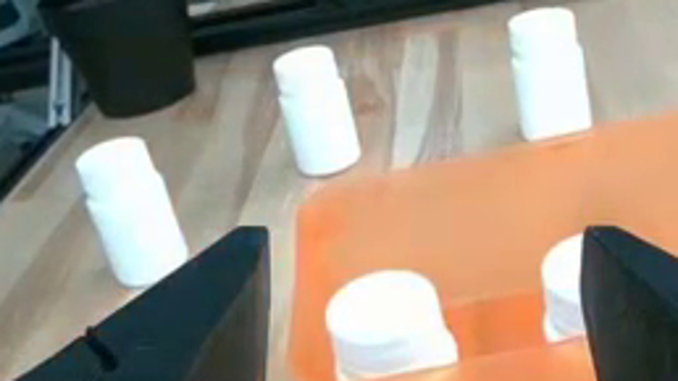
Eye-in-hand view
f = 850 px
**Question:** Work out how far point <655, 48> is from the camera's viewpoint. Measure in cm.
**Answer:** 56.6

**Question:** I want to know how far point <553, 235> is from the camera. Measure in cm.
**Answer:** 37.1

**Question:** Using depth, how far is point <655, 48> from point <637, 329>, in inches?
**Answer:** 20.5

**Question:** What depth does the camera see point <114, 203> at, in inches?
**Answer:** 17.1

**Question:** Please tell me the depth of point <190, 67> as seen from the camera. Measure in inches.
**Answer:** 27.8

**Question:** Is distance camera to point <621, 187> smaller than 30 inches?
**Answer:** yep

